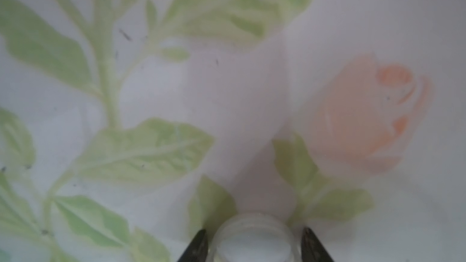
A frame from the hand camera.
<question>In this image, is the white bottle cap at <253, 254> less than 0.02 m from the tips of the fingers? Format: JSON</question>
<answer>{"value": true}</answer>
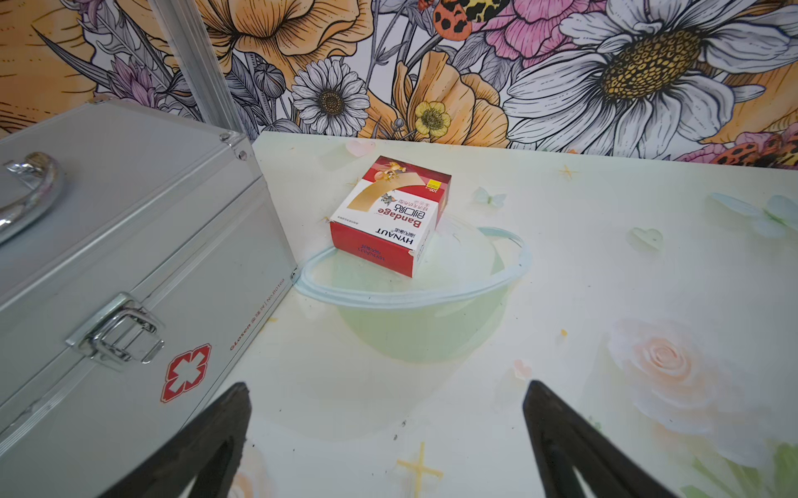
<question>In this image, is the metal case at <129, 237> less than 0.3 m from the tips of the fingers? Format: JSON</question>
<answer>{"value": true}</answer>
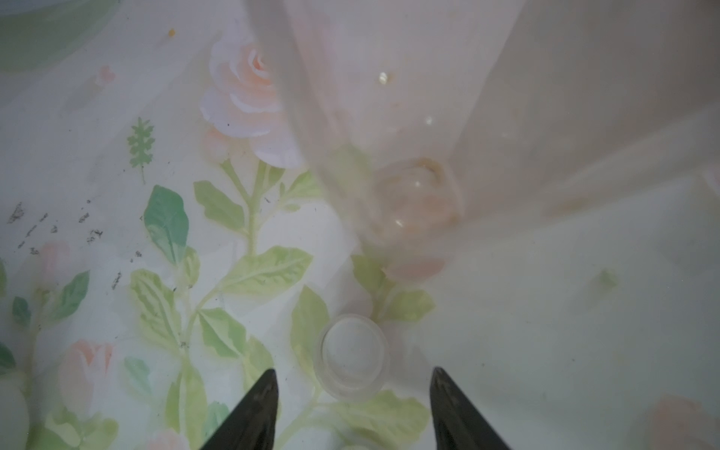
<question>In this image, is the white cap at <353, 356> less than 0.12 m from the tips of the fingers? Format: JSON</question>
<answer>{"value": true}</answer>
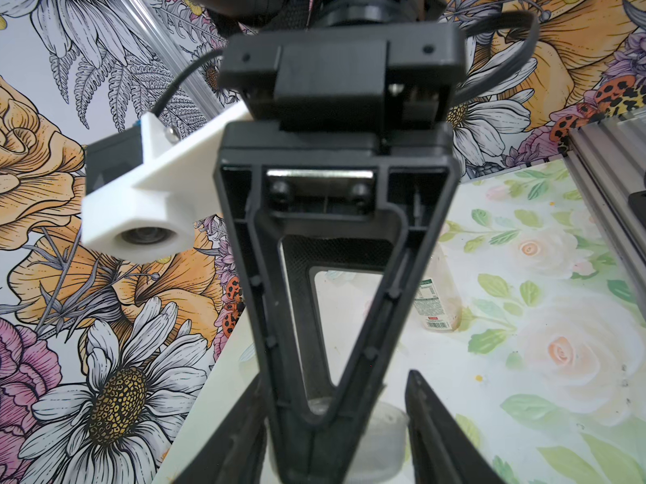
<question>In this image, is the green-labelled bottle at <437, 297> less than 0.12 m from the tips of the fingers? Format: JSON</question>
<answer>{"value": false}</answer>
